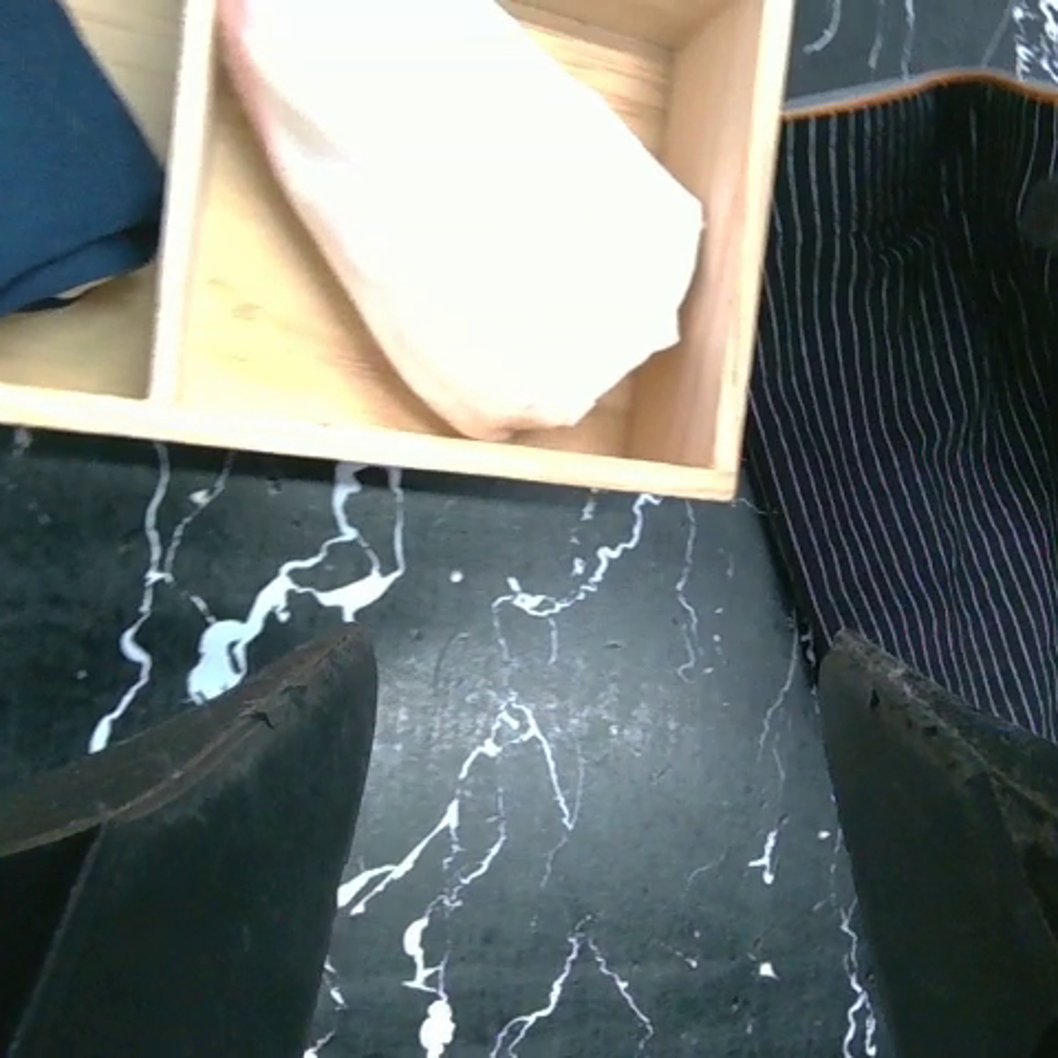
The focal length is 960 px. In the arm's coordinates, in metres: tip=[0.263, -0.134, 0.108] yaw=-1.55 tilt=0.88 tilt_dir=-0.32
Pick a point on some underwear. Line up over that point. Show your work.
Underwear: pixel (995, 486)
Going straight down, the gripper lands at: (457, 586)
Gap right in the picture ≈ 0.169 m
Gap up in the picture ≈ 0.026 m
Picture right, in the arm's axes = (cos(yaw), sin(yaw)) = (cos(-1.55), sin(-1.55)) = (0.021, -1.000)
Picture up, in the arm's axes = (-sin(yaw), cos(yaw)) = (1.000, 0.021)
Move = gap right × picture right + gap up × picture up = 0.169 × (0.021, -1.000) + 0.026 × (1.000, 0.021) = (0.030, -0.168) m
Goal = tip + move = (0.263, -0.134) + (0.030, -0.168) = (0.293, -0.302) m
Distance to move = √(0.030² + (-0.168)²) = 0.171 m
Lined up before moving (within 0.02 m)? 0.171 ≥ 0.02, so no
